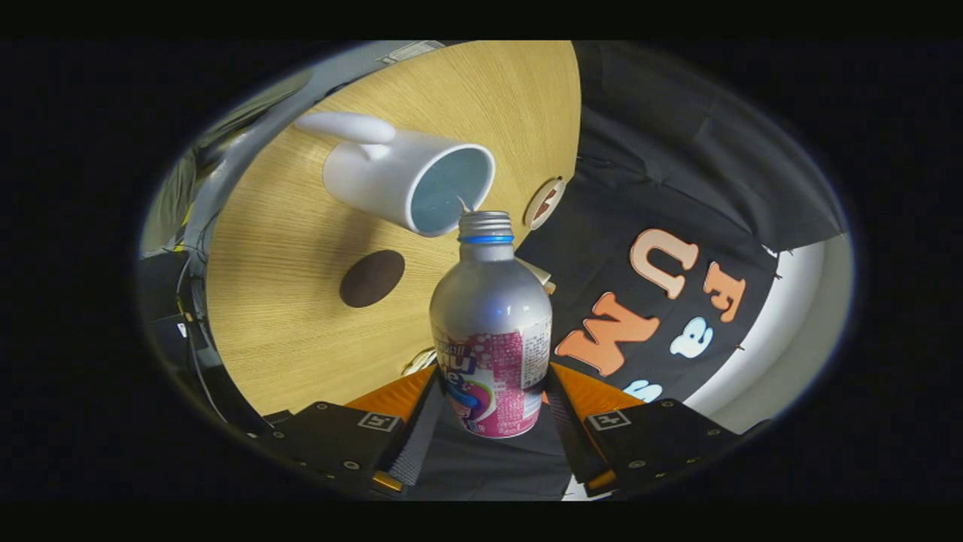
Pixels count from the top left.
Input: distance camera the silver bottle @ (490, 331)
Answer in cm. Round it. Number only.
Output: 11
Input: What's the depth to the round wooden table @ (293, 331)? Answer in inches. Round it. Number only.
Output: 7
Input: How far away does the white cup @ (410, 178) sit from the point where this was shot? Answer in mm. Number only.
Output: 123
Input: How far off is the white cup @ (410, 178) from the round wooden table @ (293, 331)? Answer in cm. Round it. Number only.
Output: 22
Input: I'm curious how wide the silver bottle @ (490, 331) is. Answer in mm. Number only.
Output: 62
